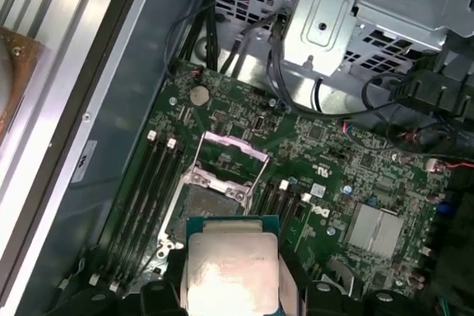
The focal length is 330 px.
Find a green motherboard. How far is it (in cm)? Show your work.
Pixel: (350, 205)
Opposite edges: (129, 164), (416, 265)
Size in the image = √((416 − 129)² + (265 − 164)²) = 304 px
Actual size ≈ 30.1 cm
Depth = focal length × actual size / size in the image = 330 × 30.1 / 304 = 32.7 cm
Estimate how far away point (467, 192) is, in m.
0.299
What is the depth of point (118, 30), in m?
0.185
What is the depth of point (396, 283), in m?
0.318
